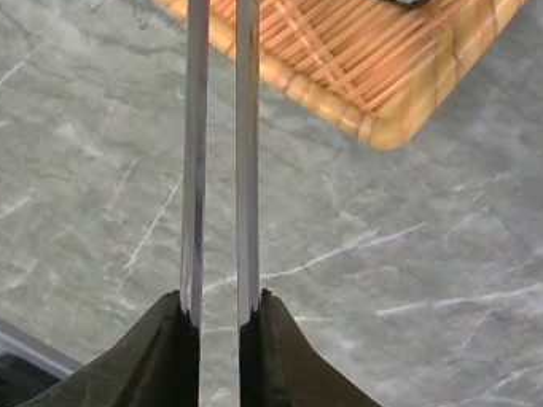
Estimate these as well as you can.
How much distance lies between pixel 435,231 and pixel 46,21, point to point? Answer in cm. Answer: 19.7 centimeters.
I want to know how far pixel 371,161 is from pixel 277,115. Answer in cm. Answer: 4.7 centimeters.
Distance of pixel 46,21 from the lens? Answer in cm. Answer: 26.2 centimeters.
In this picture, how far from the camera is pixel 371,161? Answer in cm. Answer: 28.3 centimeters.
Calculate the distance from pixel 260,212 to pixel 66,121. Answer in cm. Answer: 9.9 centimeters.
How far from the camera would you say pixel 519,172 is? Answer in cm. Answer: 28.1 centimeters.
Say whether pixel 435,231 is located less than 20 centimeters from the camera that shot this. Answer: Nope.
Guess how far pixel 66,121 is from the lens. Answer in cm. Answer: 28.4 centimeters.
